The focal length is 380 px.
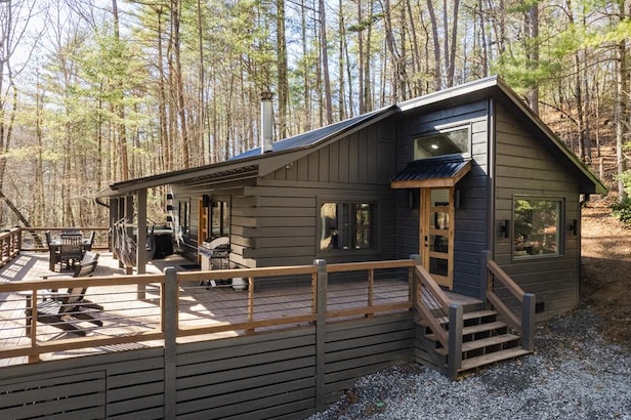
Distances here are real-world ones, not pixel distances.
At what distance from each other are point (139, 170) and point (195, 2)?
11667 millimetres

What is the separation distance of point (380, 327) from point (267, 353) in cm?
164

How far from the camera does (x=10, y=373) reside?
134 inches

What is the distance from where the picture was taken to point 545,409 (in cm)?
433

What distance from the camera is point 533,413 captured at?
14.0ft

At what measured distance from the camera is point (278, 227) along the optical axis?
676 cm

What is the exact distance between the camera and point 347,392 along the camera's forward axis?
4897mm

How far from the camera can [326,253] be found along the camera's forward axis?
7.24m

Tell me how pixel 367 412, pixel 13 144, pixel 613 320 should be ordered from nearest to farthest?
pixel 367 412
pixel 613 320
pixel 13 144

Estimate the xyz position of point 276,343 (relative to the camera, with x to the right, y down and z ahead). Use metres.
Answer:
(-0.46, 1.57, 4.51)

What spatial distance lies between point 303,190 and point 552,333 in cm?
489

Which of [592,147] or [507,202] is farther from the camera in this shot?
[592,147]

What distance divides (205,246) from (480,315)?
18.4 feet

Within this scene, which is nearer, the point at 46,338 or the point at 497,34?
the point at 46,338

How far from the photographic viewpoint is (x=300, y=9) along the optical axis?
57.5 feet

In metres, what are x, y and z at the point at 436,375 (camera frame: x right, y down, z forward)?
(1.59, 2.16, 5.01)

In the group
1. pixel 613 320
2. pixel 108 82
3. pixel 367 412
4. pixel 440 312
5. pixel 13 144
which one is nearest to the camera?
pixel 367 412

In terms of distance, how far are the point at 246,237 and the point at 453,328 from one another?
3689 millimetres

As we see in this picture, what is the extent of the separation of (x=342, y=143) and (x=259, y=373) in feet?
14.6

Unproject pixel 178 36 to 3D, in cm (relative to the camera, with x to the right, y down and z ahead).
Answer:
(-544, -691, 1520)

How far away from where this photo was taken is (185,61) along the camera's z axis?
18.2 m

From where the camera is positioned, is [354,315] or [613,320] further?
[613,320]

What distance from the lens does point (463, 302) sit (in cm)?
585
